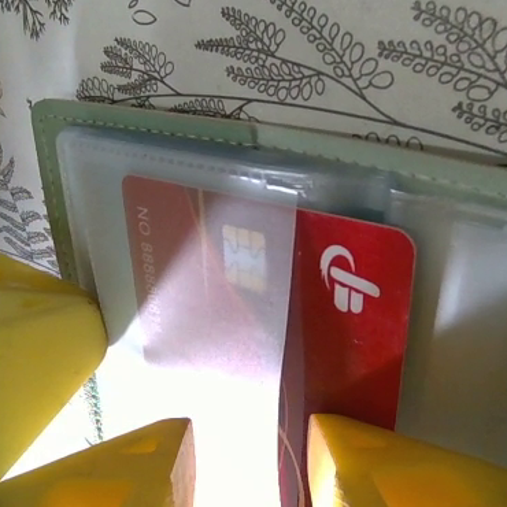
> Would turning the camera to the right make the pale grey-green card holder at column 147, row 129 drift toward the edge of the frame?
yes
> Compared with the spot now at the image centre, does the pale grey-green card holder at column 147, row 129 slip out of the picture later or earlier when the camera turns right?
earlier
